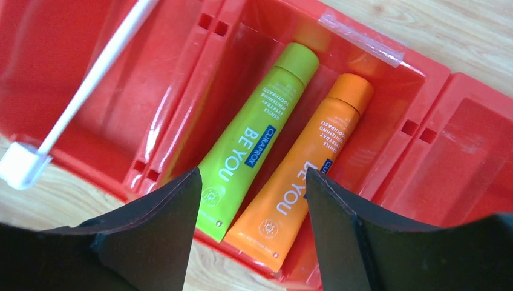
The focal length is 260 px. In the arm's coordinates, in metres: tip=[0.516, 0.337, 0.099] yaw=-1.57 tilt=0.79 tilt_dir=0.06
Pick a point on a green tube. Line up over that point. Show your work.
Green tube: pixel (230, 165)
Going straight down, the gripper lands at: (248, 166)
Offset right in the image ≈ -0.012 m
Offset up in the image ≈ 0.001 m
Image right, in the arm's axes = (cos(yaw), sin(yaw)) = (cos(-1.57), sin(-1.57)) = (0.001, -1.000)
Image up, in the arm's axes = (-sin(yaw), cos(yaw)) = (1.000, 0.001)
Move = offset right × image right + offset up × image up = -0.012 × (0.001, -1.000) + 0.001 × (1.000, 0.001) = (0.001, 0.012) m
Goal = tip + move = (0.516, 0.337) + (0.001, 0.012) = (0.517, 0.349) m
Length of the move = √(0.001² + 0.012²) = 0.012 m
Lined up before the move (within 0.02 m)? 0.012 < 0.02, so yes
